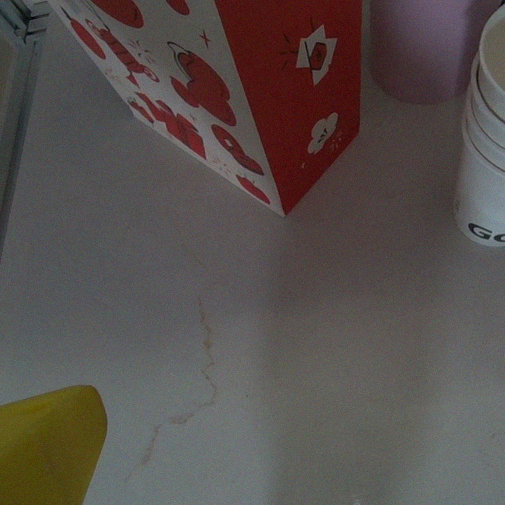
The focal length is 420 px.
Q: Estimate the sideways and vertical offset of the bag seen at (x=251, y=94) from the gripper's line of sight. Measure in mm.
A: 32 left / 52 up
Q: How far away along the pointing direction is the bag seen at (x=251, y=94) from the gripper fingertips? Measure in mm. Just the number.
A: 176
